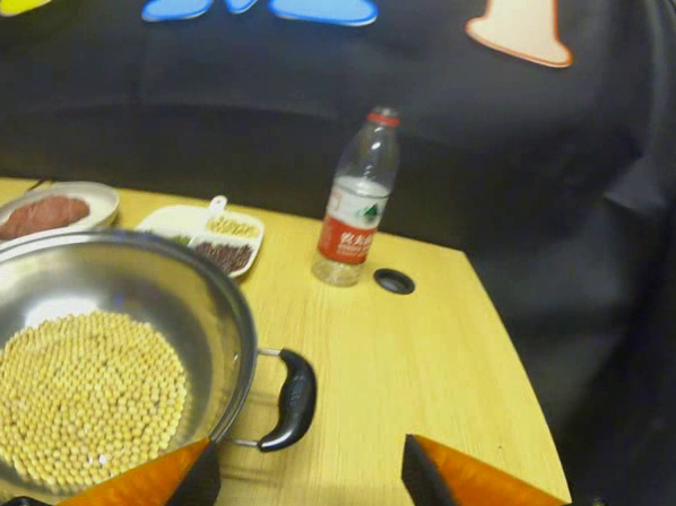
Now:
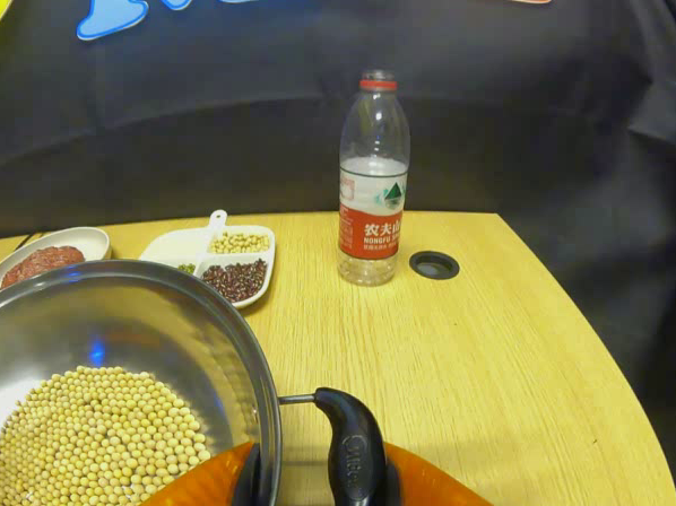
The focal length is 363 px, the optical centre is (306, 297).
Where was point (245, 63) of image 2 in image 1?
[280, 75]
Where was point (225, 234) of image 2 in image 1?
[221, 218]
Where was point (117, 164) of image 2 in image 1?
[140, 137]
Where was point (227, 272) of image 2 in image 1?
[217, 250]
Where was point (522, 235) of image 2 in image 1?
[479, 273]
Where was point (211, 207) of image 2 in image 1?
[214, 192]
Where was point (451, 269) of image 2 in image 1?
[408, 288]
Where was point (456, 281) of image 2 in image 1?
[410, 298]
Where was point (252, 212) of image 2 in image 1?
[249, 205]
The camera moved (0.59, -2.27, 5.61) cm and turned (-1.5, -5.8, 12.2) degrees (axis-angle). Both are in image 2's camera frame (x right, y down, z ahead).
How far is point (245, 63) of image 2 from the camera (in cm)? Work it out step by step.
In image 1: (280, 75)
Lens distortion: too large to triangulate
Depth ≈ 34.9 cm
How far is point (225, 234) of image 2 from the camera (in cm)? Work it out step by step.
In image 1: (221, 218)
Lens distortion: too large to triangulate
Depth ≈ 42.7 cm
